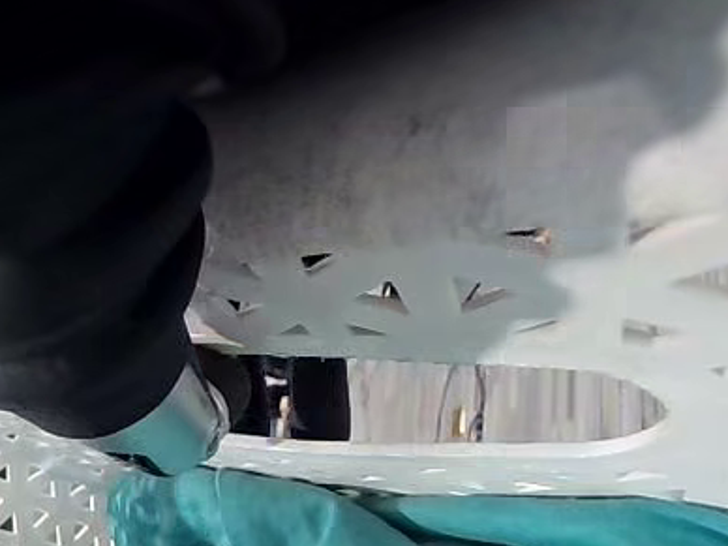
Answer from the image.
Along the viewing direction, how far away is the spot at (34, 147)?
That's 1.7 in.
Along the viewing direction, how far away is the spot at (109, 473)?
That's 7.7 in.
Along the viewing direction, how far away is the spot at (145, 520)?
That's 6.5 in.
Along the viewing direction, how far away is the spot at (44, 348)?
That's 2.2 in.
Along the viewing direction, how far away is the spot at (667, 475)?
That's 4.0 in.
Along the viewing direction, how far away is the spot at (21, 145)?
That's 1.7 in.
